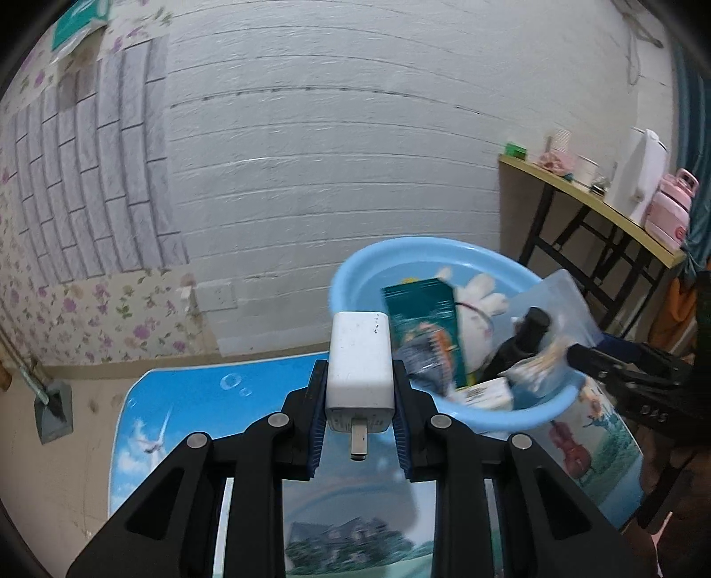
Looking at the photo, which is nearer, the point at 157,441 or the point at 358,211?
the point at 157,441

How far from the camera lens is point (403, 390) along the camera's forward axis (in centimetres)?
9.3

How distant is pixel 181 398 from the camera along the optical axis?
224mm

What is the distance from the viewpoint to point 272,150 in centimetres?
51.0

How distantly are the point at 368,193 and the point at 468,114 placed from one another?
0.361 metres

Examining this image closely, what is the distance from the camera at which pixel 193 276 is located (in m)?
0.633

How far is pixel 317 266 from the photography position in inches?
28.93

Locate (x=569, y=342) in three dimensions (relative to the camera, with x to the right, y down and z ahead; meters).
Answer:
(0.176, 0.037, 0.174)

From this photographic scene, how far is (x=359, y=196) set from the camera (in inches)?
25.31

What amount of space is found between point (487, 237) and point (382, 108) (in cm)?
56.1

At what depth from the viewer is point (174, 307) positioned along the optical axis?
66.5 cm

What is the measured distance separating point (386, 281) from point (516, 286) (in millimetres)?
161

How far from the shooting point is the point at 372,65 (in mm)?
437

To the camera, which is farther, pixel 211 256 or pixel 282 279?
pixel 282 279

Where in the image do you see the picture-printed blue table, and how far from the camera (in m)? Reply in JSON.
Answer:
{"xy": [187, 400], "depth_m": 0.224}

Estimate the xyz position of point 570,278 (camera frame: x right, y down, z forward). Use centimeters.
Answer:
(22.0, -2.0, 21.7)

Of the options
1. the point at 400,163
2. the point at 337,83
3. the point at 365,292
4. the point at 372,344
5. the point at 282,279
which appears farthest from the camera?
the point at 282,279

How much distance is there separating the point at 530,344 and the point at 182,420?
316 millimetres

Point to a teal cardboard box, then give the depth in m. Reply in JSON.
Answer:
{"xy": [422, 320], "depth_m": 0.183}
